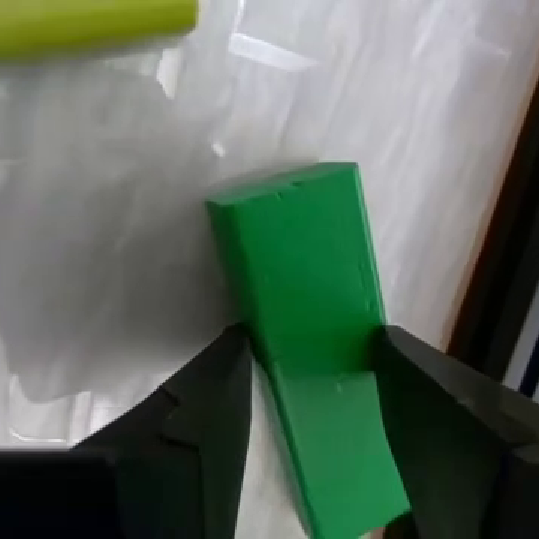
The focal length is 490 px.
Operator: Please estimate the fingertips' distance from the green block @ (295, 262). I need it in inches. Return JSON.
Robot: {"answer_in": 1.0}
